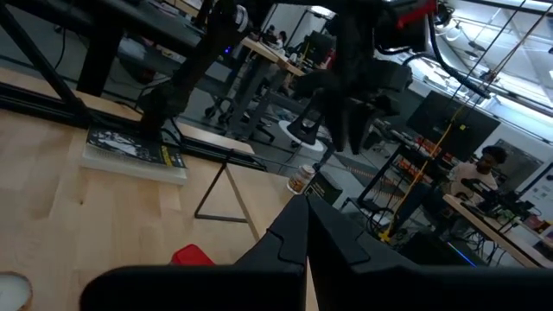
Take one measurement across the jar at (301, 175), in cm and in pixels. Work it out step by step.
Real size ≈ 7.1 cm
Edges: (291, 191), (310, 165)
Size in the image = sqrt((310 - 291)^2 + (191 - 165)^2) = 32 px
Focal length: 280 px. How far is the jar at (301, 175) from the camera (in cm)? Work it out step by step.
Depth = focal length * real size / size in the image = 280 * 7.1 / 32 = 62.1 cm
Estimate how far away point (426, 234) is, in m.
2.028
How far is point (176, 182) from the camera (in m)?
0.665
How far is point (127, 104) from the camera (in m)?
0.840
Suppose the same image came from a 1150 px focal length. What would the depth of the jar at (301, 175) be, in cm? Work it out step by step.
Depth = focal length * real size / size in the image = 1150 * 7.1 / 32 = 255.2 cm
